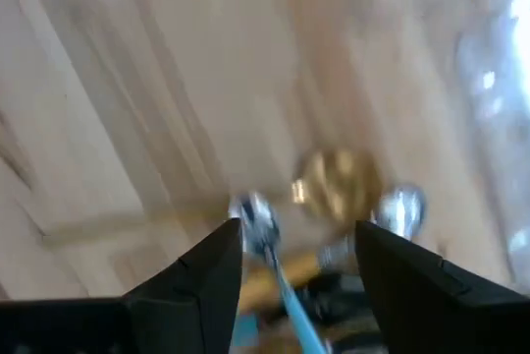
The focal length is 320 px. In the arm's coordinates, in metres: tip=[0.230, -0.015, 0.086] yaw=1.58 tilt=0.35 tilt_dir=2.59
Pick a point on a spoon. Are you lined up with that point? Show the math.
Spoon: pixel (249, 207)
Going straight down, the gripper lands at: (264, 194)
Offset right in the picture ≈ -0.010 m
Offset up in the picture ≈ -0.008 m
Picture right, in the arm's axes = (cos(yaw), sin(yaw)) = (cos(1.58), sin(1.58)) = (-0.009, 1.000)
Picture up, in the arm's axes = (-sin(yaw), cos(yaw)) = (-1.000, -0.009)
Move = offset right × picture right + offset up × picture up = -0.010 × (-0.009, 1.000) + (-0.008) × (-1.000, -0.009) = (0.008, -0.010) m
Target = tip + move = (0.230, -0.015) + (0.008, -0.010) = (0.238, -0.025) m
Distance to move = √(0.008² + (-0.010)²) = 0.013 m
Lined up (within 0.02 m)? 0.013 < 0.02, so yes
